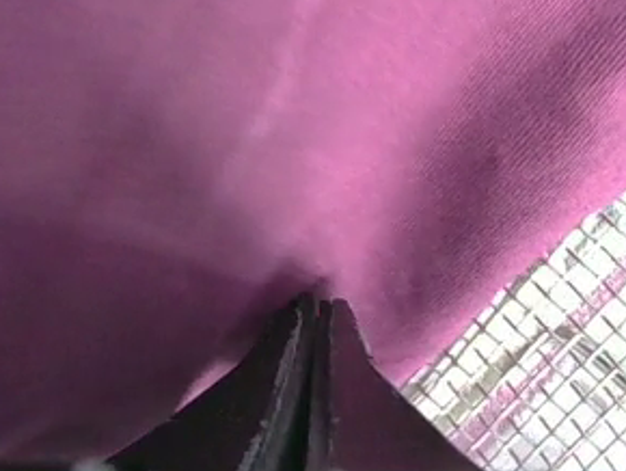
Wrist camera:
How far does the purple cloth near 100,11 lie from the point of view of this shot? Report lengths in cm. Answer in a sentence.
The camera is separated from the purple cloth near 100,11 by 9.5 centimeters.

Please report the distance between the lens and point 283,173. Report lengths in cm. Tell me briefly.
The depth at point 283,173 is 12.2 centimeters.

Quick check: how far is the purple cloth near 100,11 from point 413,340? Report lengths in cm. Answer in a sentence.
Going straight from the purple cloth near 100,11 to point 413,340 covers 9.4 centimeters.

How far is point 229,467 from me, looking through this camera? Report lengths in cm. Answer in a sentence.
From where the picture was taken, point 229,467 is about 7.6 centimeters away.

Of point 98,312 and point 413,340, which one is farther from the camera? Answer in a sentence.
Of the two, point 413,340 and point 98,312, the farther is point 413,340.

